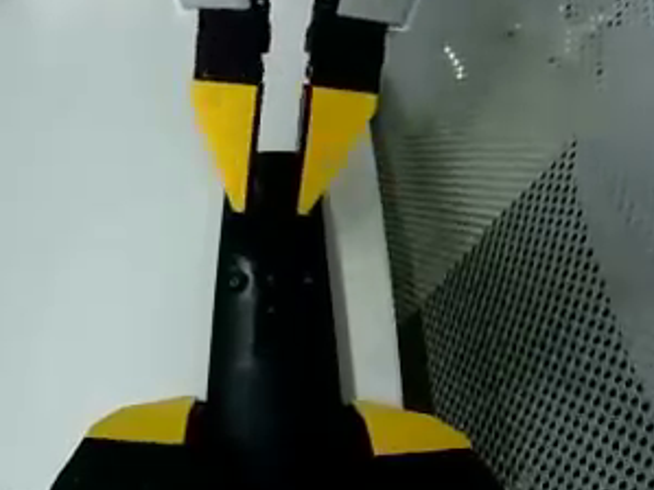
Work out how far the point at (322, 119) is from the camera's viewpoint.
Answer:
about 5.3 inches
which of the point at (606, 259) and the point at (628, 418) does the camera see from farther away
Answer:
the point at (606, 259)
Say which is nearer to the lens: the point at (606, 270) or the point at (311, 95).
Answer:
the point at (311, 95)
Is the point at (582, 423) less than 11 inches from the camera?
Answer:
yes
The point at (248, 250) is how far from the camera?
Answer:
about 5.9 inches
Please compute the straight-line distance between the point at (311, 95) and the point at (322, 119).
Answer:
about 0.3 inches
